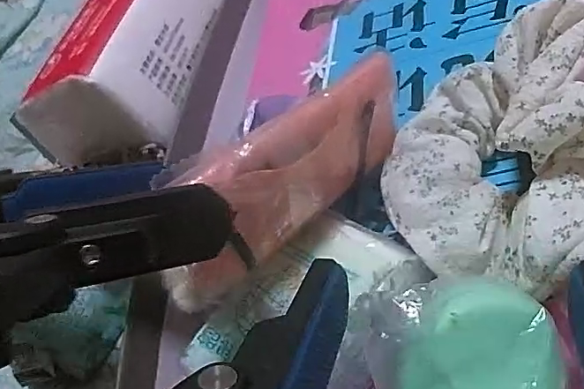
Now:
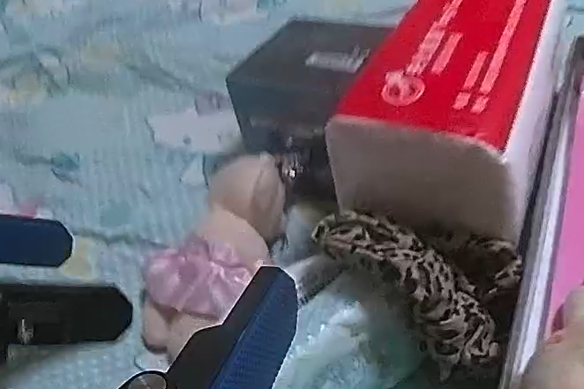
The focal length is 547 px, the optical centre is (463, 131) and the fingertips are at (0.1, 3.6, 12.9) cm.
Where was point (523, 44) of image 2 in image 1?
out of view
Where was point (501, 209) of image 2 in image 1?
[124, 118]
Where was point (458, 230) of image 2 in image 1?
[121, 148]
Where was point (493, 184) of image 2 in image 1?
[103, 102]
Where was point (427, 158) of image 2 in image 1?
[66, 106]
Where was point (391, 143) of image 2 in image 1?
[45, 108]
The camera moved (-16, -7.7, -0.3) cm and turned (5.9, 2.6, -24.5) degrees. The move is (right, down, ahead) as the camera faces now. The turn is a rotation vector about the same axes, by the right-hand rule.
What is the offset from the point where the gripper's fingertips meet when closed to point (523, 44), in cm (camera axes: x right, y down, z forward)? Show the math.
Same point in image 1: out of view, so can't triangulate
Estimated depth ≈ 23.8 cm
Right of the camera = (x − centre x) × depth ÷ focal length = (523 − 463) × 23.8 ÷ 547 = 2.6 cm
Down from the camera = (y − centre y) × depth ÷ focal length = (44 − 131) × 23.8 ÷ 547 = -3.8 cm
From the fingertips = (right, down, depth) − fingertips = (2.6, -3.8, 23.8) − (0.1, 3.6, 12.9) = (2.5, -7.4, 10.9) cm
Between the fingers? no
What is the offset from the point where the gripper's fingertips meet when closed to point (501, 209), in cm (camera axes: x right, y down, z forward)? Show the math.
Same point in image 1: (124, 118)
Lens distortion: too large to triangulate
Estimated depth ≈ 20.4 cm
Right of the camera = (x − centre x) × depth ÷ focal length = (501 − 463) × 20.4 ÷ 547 = 1.4 cm
Down from the camera = (y − centre y) × depth ÷ focal length = (209 − 131) × 20.4 ÷ 547 = 2.9 cm
From the fingertips = (right, down, depth) − fingertips = (1.4, 2.9, 20.4) − (0.1, 3.6, 12.9) = (1.3, -0.7, 7.5) cm
Between the fingers? no
